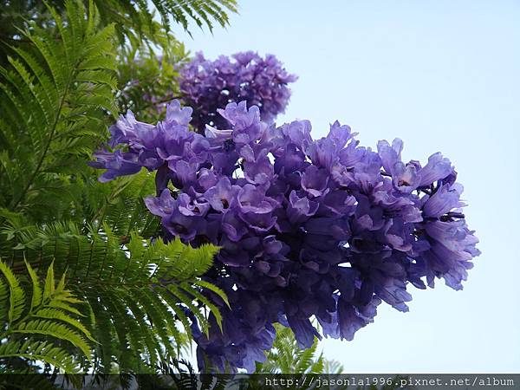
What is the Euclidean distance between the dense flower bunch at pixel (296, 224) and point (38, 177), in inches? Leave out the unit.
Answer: 11.0
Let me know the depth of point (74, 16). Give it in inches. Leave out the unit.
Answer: 33.2
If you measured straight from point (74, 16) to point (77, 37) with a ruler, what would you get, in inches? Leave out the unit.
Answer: 0.9
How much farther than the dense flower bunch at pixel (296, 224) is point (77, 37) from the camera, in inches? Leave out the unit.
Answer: 4.6
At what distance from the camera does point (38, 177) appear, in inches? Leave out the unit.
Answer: 34.5
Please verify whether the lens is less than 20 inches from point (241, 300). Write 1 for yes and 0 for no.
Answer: 0
